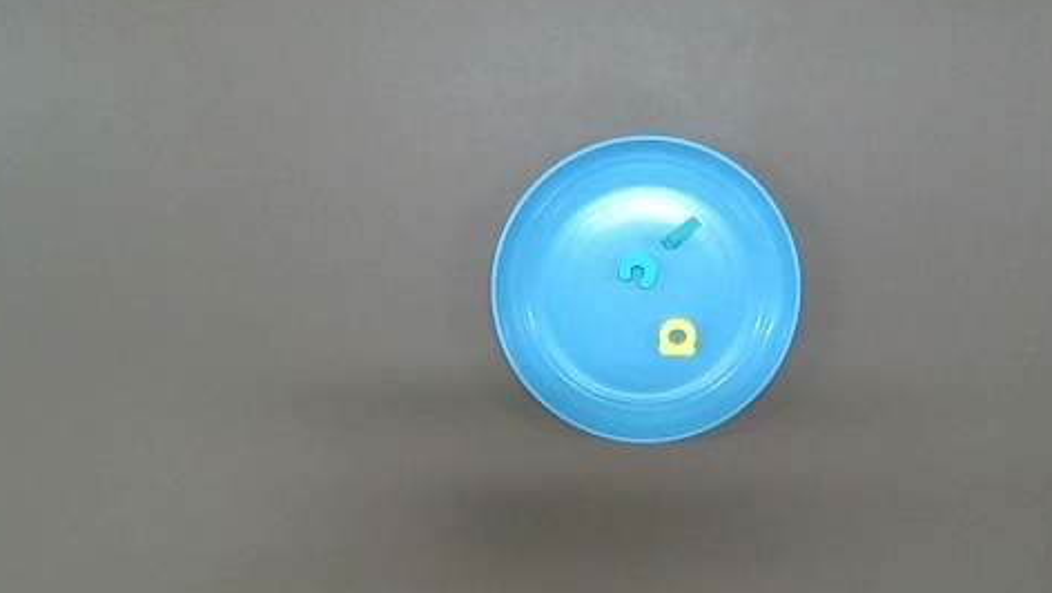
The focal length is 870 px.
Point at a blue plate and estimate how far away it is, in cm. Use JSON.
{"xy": [645, 264], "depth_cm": 56.6}
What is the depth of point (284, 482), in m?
0.606
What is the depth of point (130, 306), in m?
0.592
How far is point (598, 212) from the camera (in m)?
0.564
